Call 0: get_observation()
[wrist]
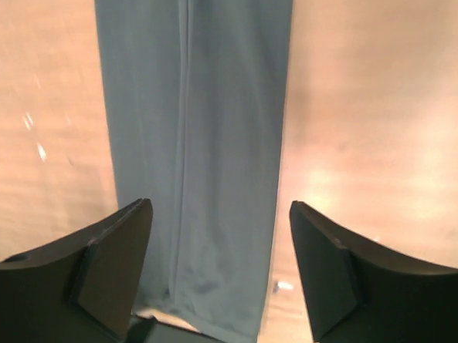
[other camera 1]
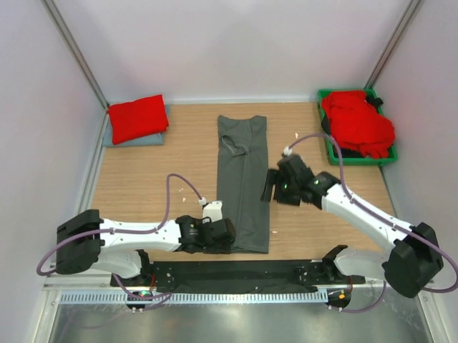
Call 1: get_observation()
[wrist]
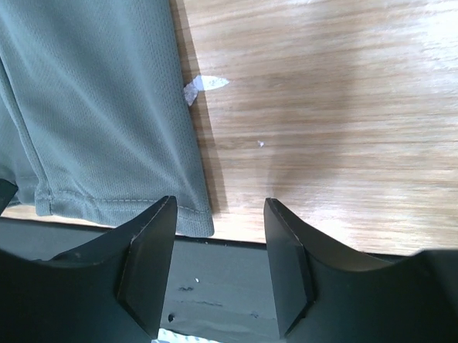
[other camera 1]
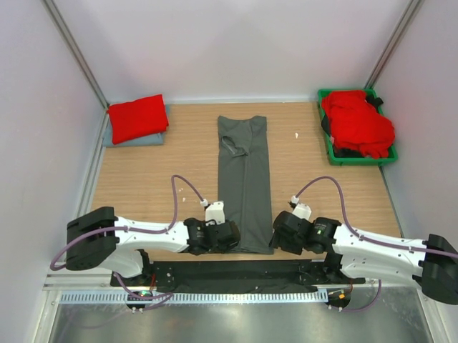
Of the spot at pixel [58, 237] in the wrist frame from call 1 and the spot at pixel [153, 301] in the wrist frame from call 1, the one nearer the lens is the spot at pixel [153, 301] in the wrist frame from call 1.
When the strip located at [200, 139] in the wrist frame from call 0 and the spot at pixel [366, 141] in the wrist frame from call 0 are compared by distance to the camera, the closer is the spot at pixel [366, 141] in the wrist frame from call 0.
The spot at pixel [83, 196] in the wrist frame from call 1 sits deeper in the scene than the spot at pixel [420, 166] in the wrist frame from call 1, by 3.3 in.
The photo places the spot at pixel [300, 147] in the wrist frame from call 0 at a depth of 10.8 in.
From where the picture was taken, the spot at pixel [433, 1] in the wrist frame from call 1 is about 3.7 in away.
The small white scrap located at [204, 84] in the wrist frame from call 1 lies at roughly 5.2 in from the camera.
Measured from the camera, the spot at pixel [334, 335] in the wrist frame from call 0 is 3.5 in away.
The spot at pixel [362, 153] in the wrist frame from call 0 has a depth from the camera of 10.2 in.
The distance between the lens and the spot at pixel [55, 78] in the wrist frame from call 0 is 13.8 in.
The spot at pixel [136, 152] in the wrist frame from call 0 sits 13.4 in from the camera.
